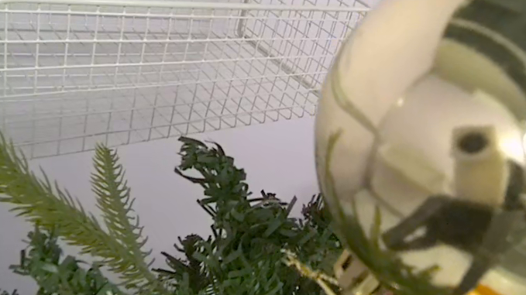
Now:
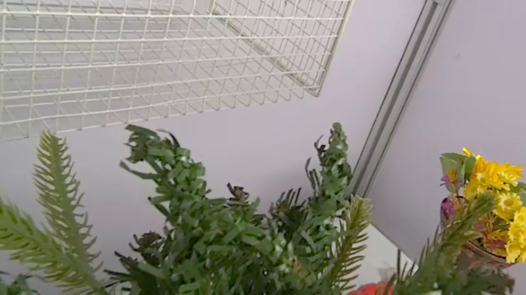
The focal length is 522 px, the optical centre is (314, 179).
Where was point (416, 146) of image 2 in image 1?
hidden
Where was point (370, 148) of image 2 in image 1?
hidden
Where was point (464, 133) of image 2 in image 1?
hidden
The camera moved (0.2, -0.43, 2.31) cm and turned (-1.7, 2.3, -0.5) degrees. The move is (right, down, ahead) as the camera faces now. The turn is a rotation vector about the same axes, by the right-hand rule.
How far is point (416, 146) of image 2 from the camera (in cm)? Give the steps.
Same point in image 1: hidden, so can't triangulate
Depth by eye ≈ 86.5 cm
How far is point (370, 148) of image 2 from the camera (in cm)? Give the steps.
Same point in image 1: hidden, so can't triangulate
Depth by eye ≈ 89.8 cm
